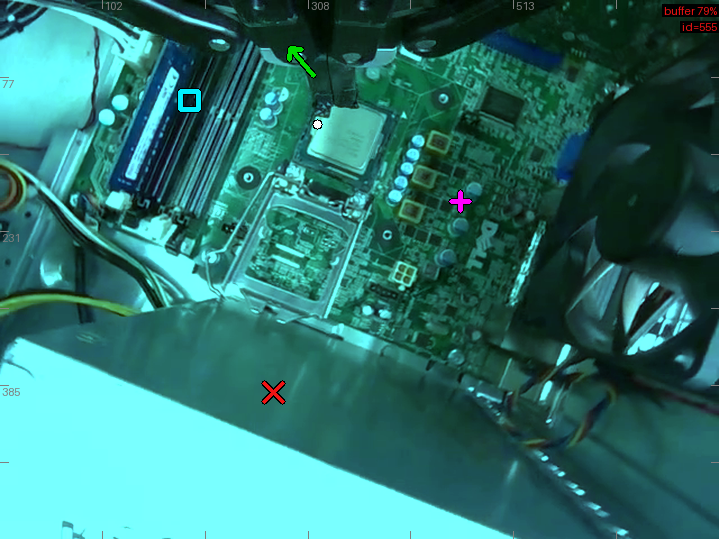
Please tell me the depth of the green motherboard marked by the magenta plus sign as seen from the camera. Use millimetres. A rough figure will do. 225 millimeters
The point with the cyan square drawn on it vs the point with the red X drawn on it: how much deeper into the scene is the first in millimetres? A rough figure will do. 108 millimeters
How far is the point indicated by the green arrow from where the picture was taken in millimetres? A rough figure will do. 105 millimeters
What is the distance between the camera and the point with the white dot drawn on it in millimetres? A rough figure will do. 218 millimeters
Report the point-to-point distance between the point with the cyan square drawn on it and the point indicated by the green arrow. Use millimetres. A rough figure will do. 132 millimeters
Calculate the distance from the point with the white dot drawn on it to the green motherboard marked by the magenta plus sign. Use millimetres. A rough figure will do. 81 millimeters
